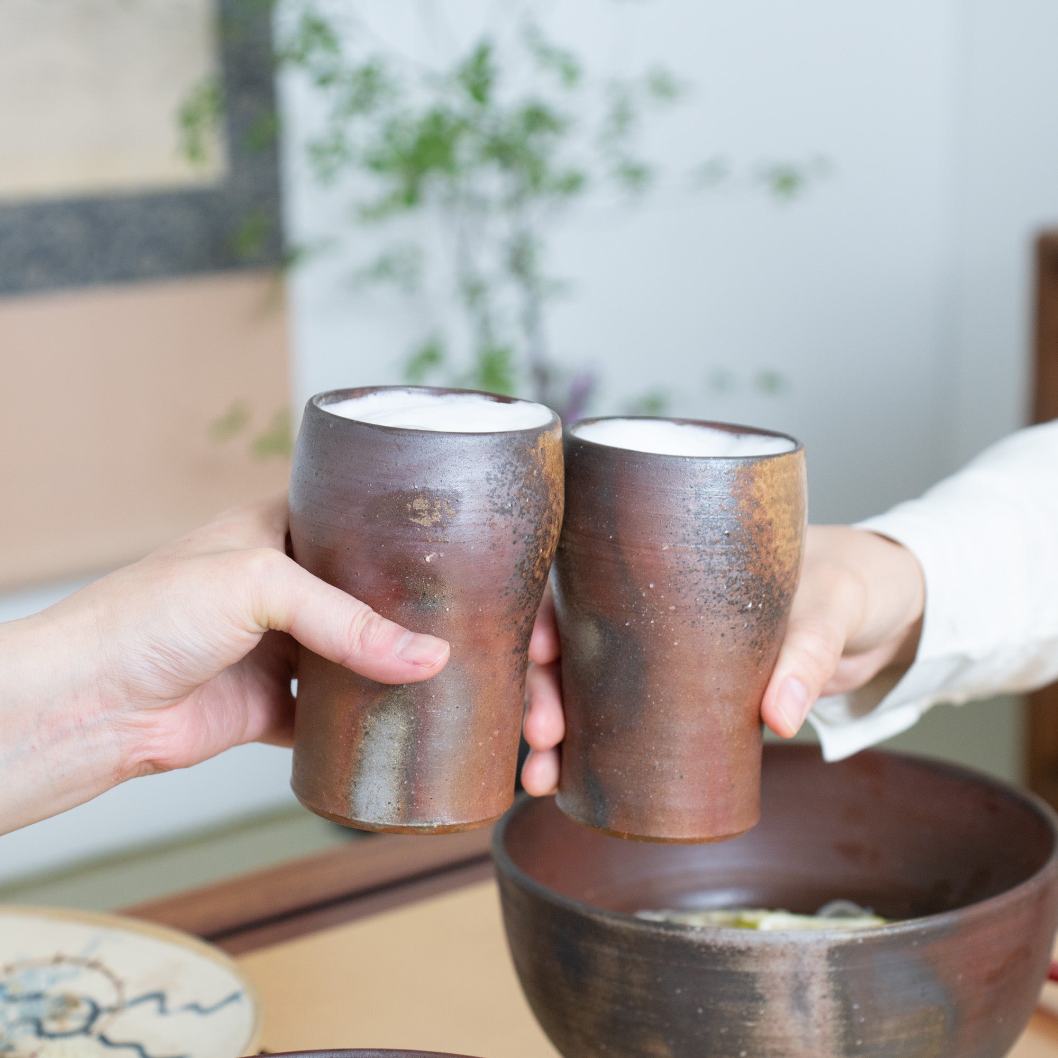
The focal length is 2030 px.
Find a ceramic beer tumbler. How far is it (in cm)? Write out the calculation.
Position in the image: (423, 571)
Opposite edges: (404, 831), (439, 390)
Apparent size = √((439 − 404)² + (831 − 390)²) = 442 px
True size ≈ 13.0 cm
Depth = focal length × true size ÷ apparent size = 2030 × 13.0 ÷ 442 = 59.7 cm
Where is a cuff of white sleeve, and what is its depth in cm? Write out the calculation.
Position in the image: (891, 684)
Opposite edges: (865, 748), (935, 519)
Apparent size = √((935 − 865)² + (748 − 519)²) = 239 px
True size ≈ 9.3 cm
Depth = focal length × true size ÷ apparent size = 2030 × 9.3 ÷ 239 = 79.0 cm
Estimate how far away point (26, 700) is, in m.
0.63
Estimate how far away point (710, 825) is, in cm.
64.2
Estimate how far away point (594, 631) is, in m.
0.63
